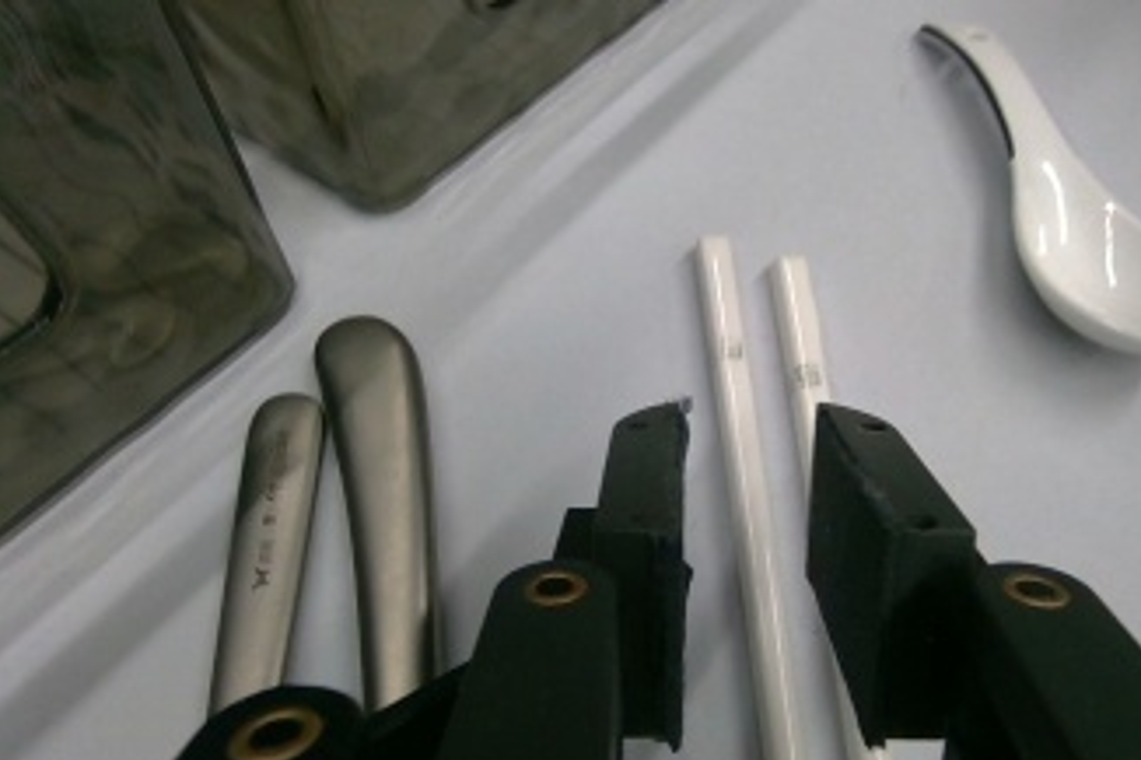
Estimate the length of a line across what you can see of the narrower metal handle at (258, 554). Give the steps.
Actual span ≈ 1.2 cm
Edge pixels: (232, 550), (301, 561)
Span in pixels = √((301 - 232)² + (561 - 550)²) = 70 px
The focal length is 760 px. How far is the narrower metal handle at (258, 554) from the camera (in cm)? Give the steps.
Depth = focal length · actual span / span in pixels = 760 · 1.2 / 70 = 13.0 cm
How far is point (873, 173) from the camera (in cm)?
19.6
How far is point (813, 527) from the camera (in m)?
0.098
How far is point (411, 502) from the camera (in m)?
0.134
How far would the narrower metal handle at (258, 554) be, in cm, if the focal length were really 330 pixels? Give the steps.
Depth = focal length · actual span / span in pixels = 330 · 1.2 / 70 = 5.7 cm
